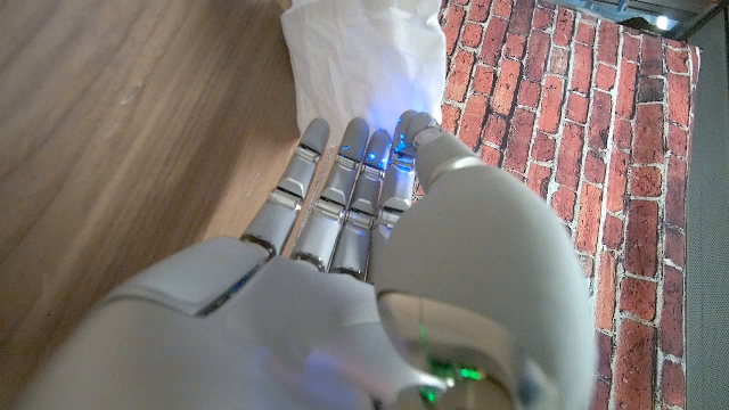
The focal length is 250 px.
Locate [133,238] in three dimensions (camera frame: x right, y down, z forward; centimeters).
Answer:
(-12.8, 1.2, 13.7)

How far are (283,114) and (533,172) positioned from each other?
67.4cm

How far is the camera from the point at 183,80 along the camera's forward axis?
0.140 m

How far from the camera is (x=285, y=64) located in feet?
0.737

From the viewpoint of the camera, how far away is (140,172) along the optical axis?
131 mm

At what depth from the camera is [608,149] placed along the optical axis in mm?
693

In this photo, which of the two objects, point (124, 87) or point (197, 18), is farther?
point (197, 18)

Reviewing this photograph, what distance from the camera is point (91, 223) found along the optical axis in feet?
0.382

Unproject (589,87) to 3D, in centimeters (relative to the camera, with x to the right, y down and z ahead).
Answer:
(65.0, -34.6, 74.6)

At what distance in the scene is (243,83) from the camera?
7.20 inches

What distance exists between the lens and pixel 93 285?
12.5 cm

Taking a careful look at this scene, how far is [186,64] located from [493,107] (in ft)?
2.540

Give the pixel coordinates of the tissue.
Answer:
(365, 51)

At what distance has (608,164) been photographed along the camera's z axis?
68.1 centimetres

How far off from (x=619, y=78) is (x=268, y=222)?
1.088m

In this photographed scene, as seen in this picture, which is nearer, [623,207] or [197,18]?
[197,18]

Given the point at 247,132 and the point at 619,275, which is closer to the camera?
the point at 247,132
